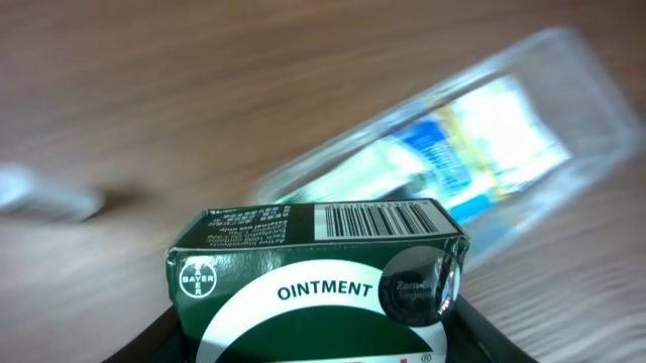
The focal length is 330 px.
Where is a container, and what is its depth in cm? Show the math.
Position in the image: (570, 102)
Edge pixels: (410, 98), (493, 253)
Span in pixels = √((493 - 410)² + (253 - 98)²) = 176 px
True span ≈ 19.0 cm
Depth = focal length × true span / span in pixels = 330 × 19.0 / 176 = 35.6 cm
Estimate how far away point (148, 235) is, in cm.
30.6
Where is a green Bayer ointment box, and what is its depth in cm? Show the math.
Position in the image: (310, 282)
Edge pixels: (168, 280), (458, 280)
Span in pixels = 458 - 168 = 290 px
True span ≈ 6.1 cm
Depth = focal length × true span / span in pixels = 330 × 6.1 / 290 = 6.9 cm
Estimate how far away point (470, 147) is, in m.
0.32
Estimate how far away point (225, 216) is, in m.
0.08
